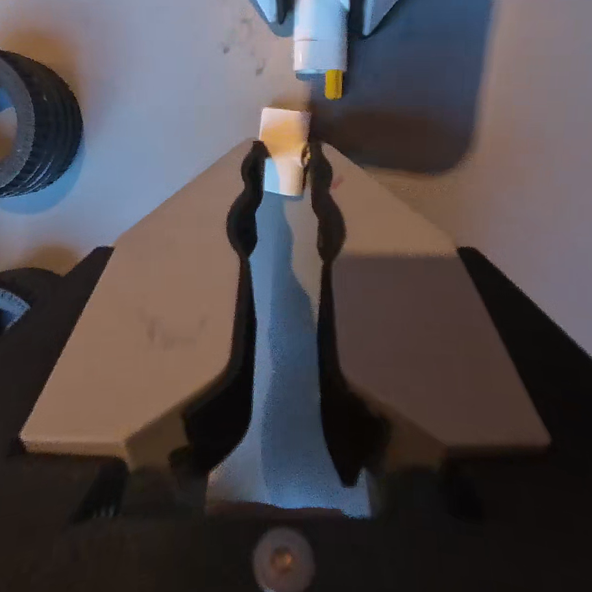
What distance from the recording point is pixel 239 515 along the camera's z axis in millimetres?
182

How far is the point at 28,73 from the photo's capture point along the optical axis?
13.7 centimetres

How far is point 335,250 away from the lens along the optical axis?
10.1 centimetres

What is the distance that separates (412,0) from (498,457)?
122mm

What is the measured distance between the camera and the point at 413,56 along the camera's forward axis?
13.9cm

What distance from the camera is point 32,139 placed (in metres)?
0.137

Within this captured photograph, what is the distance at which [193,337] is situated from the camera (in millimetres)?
80

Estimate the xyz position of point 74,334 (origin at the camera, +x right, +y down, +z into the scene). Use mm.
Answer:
(-33, 5, 80)

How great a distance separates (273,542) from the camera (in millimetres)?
58

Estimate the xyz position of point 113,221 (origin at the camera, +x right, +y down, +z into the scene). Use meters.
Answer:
(-0.058, -0.025, 0.164)

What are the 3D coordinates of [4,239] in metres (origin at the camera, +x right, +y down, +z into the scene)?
(-0.096, -0.020, 0.170)

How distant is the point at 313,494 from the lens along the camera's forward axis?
0.583 feet

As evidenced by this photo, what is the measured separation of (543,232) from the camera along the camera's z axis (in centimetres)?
14.7
